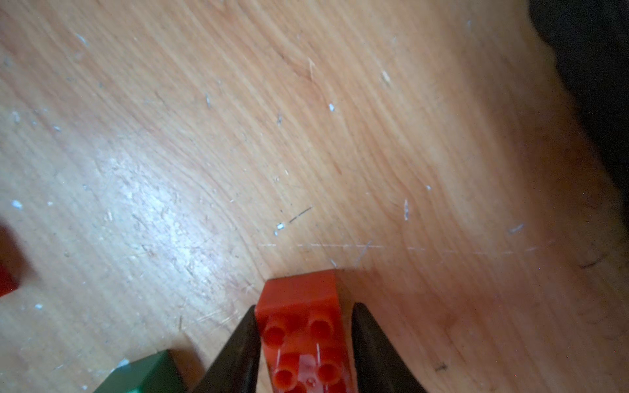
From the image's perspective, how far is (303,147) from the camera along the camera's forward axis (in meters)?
0.096

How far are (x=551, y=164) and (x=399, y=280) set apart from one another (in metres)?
0.078

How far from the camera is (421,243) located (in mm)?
99

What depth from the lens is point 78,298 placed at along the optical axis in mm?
109

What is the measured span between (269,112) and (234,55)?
0.026 metres

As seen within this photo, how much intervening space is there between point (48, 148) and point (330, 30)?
136 millimetres

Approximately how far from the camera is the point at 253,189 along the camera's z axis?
9.9 cm

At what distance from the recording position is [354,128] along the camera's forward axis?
9.4 centimetres

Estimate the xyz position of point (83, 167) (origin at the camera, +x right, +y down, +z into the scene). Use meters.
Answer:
(-0.103, -0.010, 0.101)

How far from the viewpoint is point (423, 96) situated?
3.60 inches

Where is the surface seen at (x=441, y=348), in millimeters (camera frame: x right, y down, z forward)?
(63, 69, 104)

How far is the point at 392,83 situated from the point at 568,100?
7.1 cm

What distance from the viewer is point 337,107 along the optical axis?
0.093 meters

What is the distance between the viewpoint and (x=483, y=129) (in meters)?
0.092

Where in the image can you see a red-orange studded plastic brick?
(299,295)
